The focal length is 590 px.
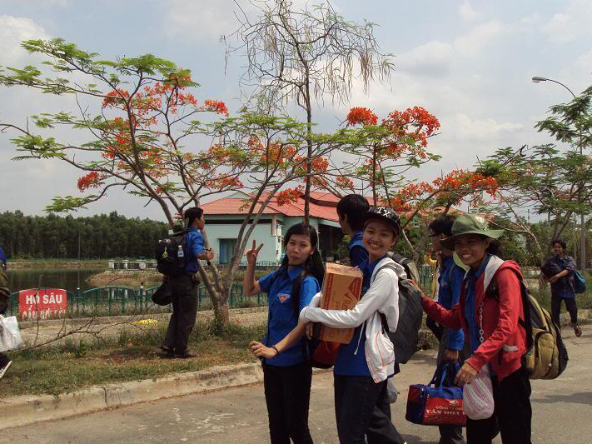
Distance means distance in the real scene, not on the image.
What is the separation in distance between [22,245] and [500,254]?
72.7 m

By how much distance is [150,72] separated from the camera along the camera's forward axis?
22.7ft

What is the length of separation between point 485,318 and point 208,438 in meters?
2.62

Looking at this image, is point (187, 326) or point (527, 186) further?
point (527, 186)

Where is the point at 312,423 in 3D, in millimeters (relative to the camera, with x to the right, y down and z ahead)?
(145, 1753, 5139)

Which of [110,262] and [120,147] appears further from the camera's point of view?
[110,262]

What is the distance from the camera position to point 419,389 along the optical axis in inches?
140

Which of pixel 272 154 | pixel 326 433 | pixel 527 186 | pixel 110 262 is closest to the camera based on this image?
pixel 326 433

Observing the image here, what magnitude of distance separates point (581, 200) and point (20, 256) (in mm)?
65698

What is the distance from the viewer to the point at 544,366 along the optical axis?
10.3 feet

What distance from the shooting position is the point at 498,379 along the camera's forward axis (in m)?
3.09

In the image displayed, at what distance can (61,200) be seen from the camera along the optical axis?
7748 millimetres

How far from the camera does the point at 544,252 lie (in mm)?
17288

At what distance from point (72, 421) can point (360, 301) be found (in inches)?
134

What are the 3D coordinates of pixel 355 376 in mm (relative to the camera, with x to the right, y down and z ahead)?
(303, 792, 3020)

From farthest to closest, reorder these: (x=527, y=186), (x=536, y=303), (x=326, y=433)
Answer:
(x=527, y=186), (x=326, y=433), (x=536, y=303)

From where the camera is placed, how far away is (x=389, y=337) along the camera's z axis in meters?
3.13

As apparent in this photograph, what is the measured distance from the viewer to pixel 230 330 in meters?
8.22

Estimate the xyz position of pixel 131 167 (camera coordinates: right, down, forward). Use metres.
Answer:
(-2.11, -0.71, 7.62)

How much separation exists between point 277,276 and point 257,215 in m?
4.77

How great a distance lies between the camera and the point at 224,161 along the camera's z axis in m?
8.50

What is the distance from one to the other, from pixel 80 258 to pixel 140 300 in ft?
189
